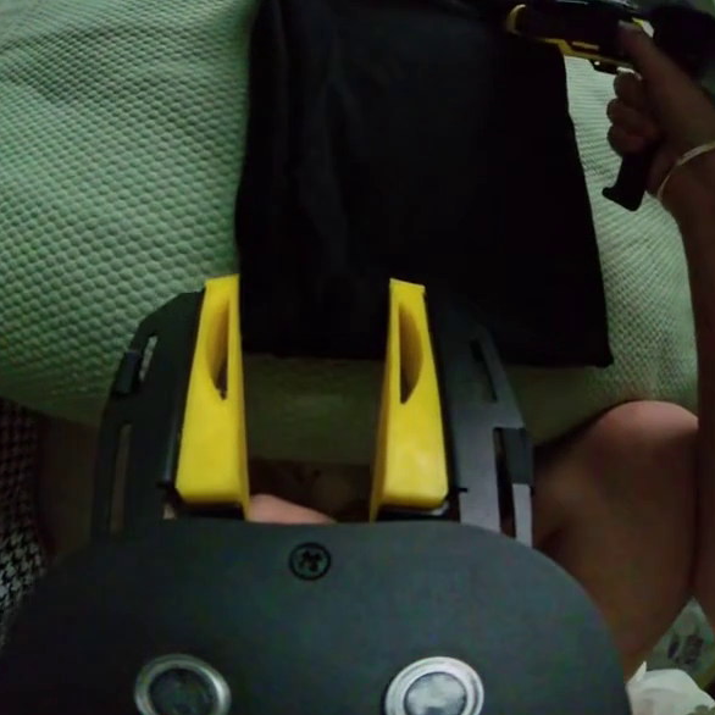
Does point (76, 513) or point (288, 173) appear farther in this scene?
point (76, 513)

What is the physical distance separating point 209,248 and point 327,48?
0.606 feet

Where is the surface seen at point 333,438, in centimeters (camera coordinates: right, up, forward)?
(-1.5, -5.6, 23.2)

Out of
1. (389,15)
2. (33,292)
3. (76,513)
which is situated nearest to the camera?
(33,292)

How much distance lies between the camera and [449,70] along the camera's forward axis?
22.8cm

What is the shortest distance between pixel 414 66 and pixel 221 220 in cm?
21.0

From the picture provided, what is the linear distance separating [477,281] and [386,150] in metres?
0.111

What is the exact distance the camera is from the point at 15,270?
15.0 centimetres

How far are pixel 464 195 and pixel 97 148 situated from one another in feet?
0.902

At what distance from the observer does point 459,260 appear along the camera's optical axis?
0.224 meters

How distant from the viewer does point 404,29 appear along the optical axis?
0.715ft

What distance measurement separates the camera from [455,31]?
0.234 m

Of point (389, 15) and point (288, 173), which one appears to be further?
point (389, 15)

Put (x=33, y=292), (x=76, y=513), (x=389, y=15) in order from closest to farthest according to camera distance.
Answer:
(x=33, y=292) → (x=389, y=15) → (x=76, y=513)

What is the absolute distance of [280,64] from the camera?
0.176m

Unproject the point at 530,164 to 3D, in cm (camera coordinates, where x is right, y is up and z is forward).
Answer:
(15.5, 15.8, 24.5)

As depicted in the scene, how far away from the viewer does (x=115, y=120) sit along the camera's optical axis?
170 millimetres

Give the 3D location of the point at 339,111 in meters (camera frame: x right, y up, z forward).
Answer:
(-0.008, 0.168, 0.195)

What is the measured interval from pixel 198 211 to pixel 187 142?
5.9cm

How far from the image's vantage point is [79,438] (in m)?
0.592

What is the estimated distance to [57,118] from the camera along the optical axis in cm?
15.6

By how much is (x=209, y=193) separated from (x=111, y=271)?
0.082 metres

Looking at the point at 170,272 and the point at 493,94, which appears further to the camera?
the point at 493,94
